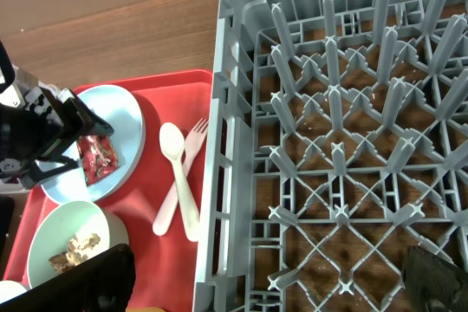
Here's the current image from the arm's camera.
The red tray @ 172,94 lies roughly 36.4 cm from the fingertips.
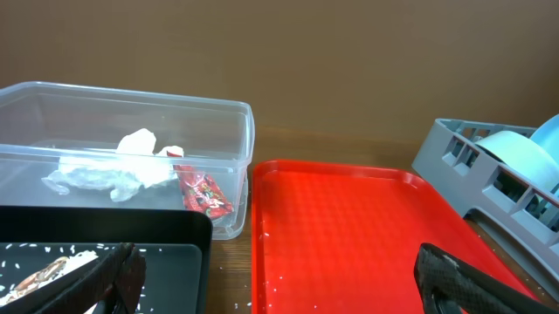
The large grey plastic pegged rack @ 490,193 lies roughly 41.9 cm from the fingertips.
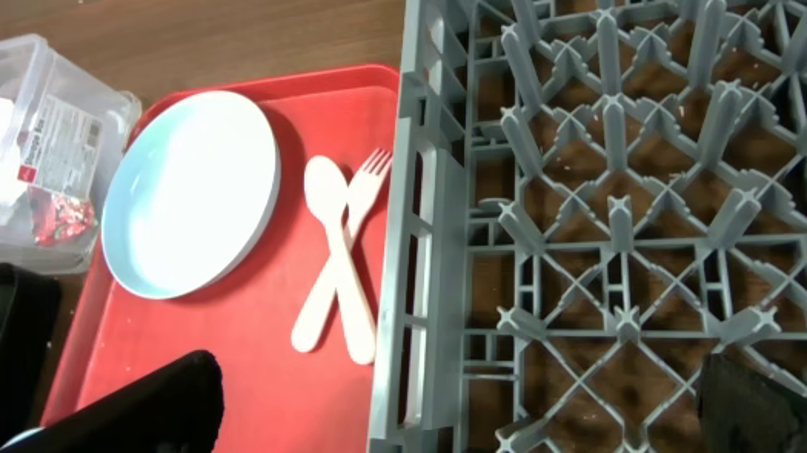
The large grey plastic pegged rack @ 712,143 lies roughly 23.3 cm from the fingertips.
